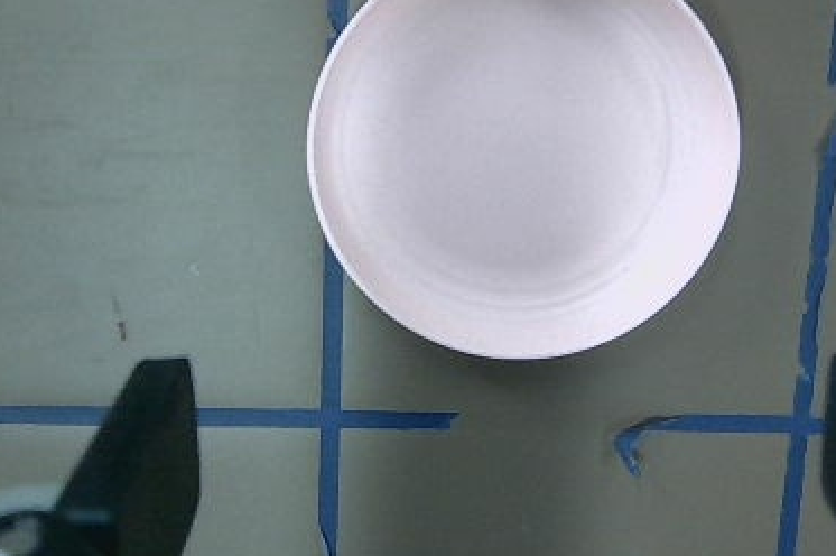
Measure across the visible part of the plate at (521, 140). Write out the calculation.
Physical size ≈ 19.7 cm
Edge pixels: (308, 146), (738, 146)
Size in the image = 738 - 308 = 430 px
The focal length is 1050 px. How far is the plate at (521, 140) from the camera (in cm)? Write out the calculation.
Depth = focal length * physical size / size in the image = 1050 * 19.7 / 430 = 48.1 cm
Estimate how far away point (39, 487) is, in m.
0.523
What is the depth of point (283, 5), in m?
0.486
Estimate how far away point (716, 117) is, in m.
0.482
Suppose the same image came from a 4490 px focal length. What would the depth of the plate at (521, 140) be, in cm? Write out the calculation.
Depth = focal length * physical size / size in the image = 4490 * 19.7 / 430 = 205.7 cm
